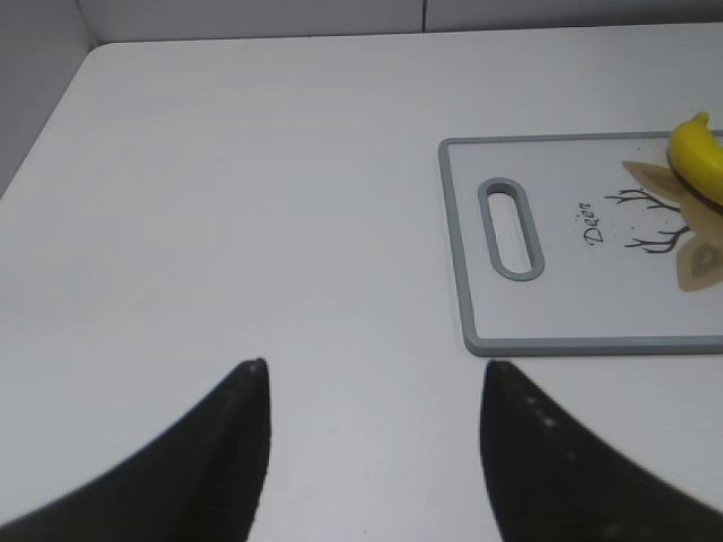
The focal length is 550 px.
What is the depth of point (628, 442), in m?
0.337
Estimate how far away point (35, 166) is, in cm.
51.8
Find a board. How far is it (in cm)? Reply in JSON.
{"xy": [618, 245], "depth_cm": 42.7}
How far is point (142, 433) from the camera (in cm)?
34.8
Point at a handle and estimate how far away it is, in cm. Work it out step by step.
Pixel: (498, 185)
Edges: (486, 236), (533, 223)
Span in the image = √((533 − 486)² + (236 − 223)²) = 49 px
True span ≈ 4.0 cm
Depth = focal length × true span / span in the image = 550 × 4.0 / 49 = 44.9 cm
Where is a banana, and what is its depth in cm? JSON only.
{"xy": [694, 149], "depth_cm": 45.4}
